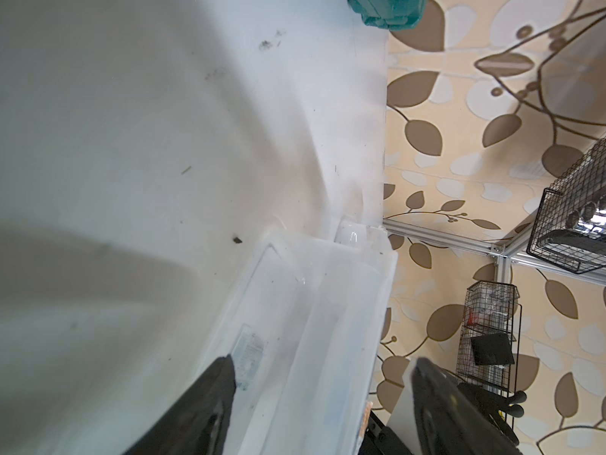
Q: Camera-to-point (34, 172) range?
A: 63mm
Q: What's the range from the camera to point (598, 162)?
A: 342mm
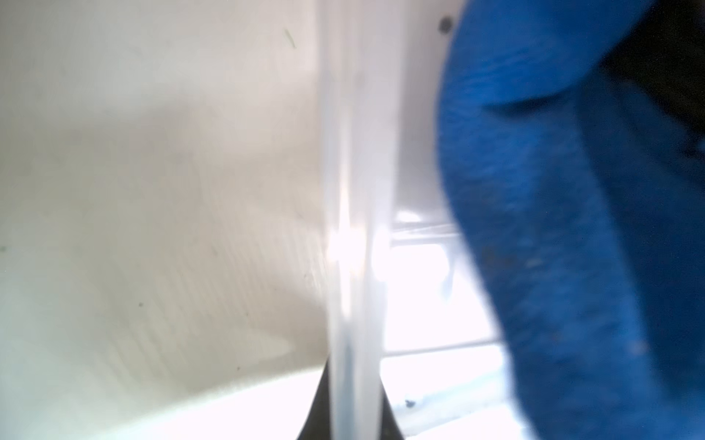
Q: Camera-to-point (231, 236) range?
A: 75mm
Q: What's the range from the camera to point (209, 410)?
A: 91mm
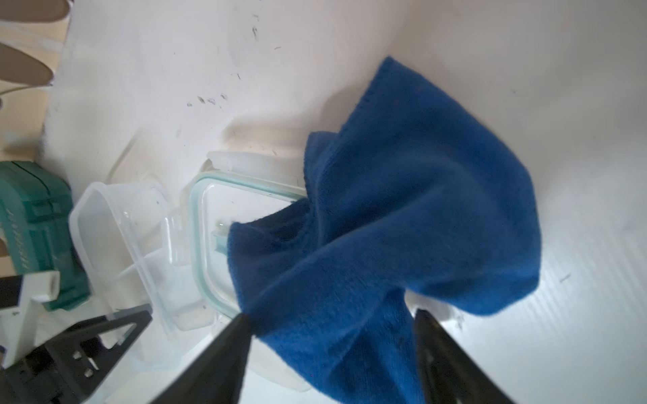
Q: Camera-to-point (188, 342) range?
A: 306mm
Q: What's the range from the camera to point (226, 371)?
A: 79mm
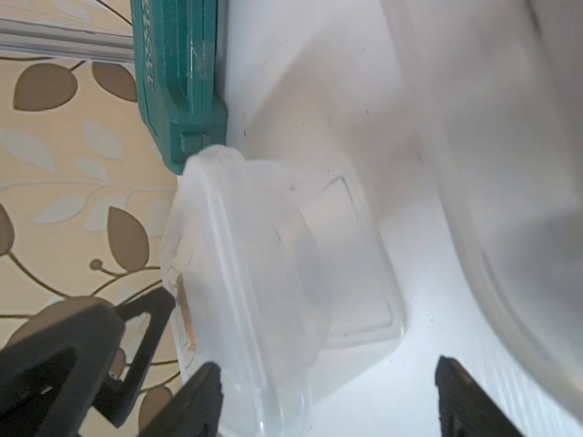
Q: Camera-to-point (579, 110) range?
A: 81mm
Q: What's the range from the camera to point (417, 380)?
A: 148mm
